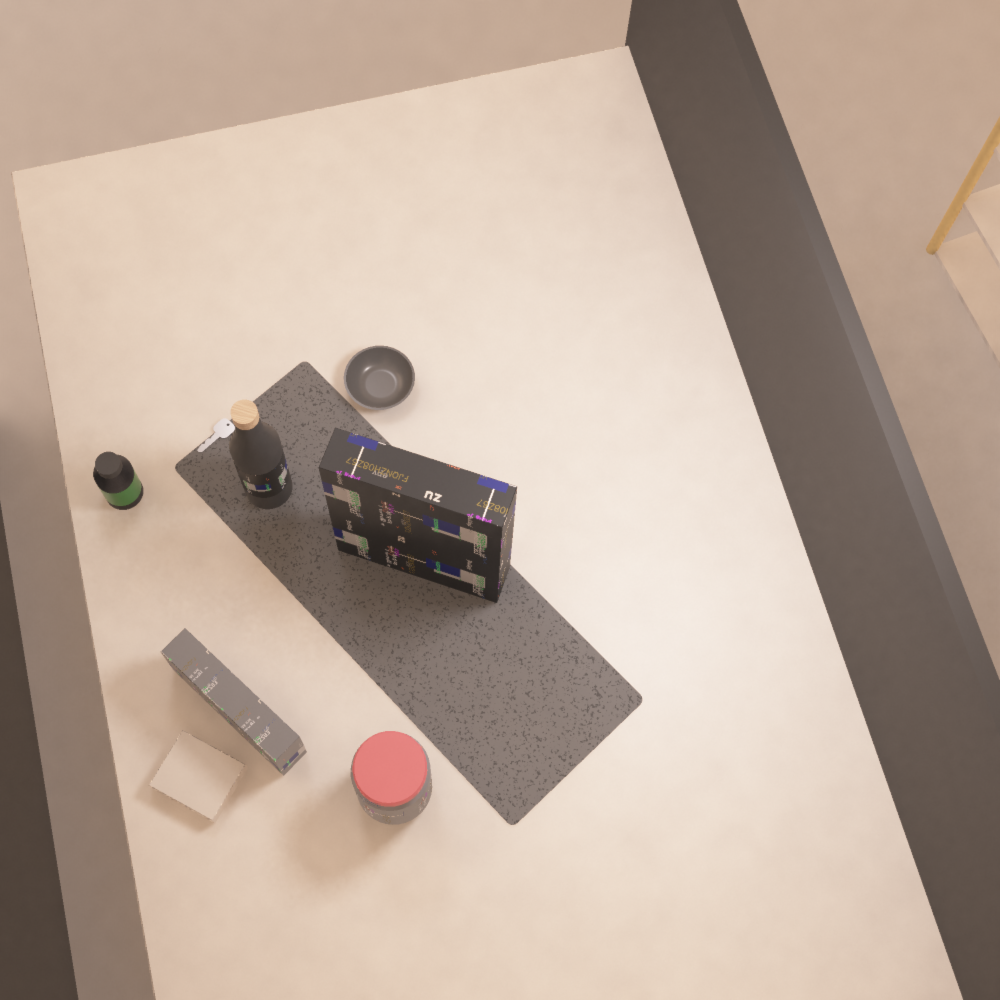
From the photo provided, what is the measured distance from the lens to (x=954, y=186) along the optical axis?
290.3 cm

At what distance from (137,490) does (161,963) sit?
1.847 feet

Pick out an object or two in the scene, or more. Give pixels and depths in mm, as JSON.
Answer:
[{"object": "key", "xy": [219, 433], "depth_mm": 1928}, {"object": "jar", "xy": [392, 777], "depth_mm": 1659}]

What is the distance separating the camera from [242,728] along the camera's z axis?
171.1 centimetres

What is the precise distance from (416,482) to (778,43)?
1.77 m

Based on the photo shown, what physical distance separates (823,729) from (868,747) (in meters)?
0.06

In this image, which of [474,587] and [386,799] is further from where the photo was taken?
[474,587]

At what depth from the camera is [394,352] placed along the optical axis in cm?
195.5

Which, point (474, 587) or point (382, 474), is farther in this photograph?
point (474, 587)

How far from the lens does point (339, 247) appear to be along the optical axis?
6.669 ft

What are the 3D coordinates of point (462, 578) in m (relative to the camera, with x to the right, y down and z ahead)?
(-0.045, 0.094, 1.813)

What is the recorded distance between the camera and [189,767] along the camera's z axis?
1.76 metres

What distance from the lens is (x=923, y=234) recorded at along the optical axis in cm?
286.4

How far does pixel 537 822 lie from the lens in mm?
1767

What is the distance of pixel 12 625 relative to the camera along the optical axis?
249.9cm

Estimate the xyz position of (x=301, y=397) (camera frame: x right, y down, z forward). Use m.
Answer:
(-0.255, -0.132, 1.952)

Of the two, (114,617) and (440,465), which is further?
(114,617)

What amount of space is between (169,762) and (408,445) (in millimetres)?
491
